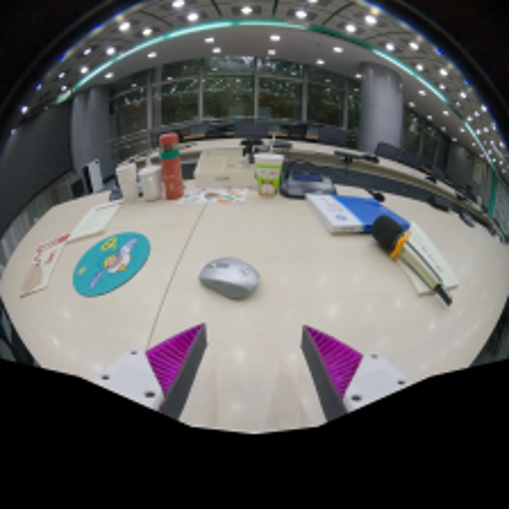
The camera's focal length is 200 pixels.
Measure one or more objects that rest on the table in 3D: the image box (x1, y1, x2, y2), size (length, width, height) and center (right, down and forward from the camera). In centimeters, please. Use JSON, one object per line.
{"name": "silver computer mouse", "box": [200, 257, 259, 300], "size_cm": [8.2, 5.2, 3.6], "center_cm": [-3.7, 4.0, 30.6]}

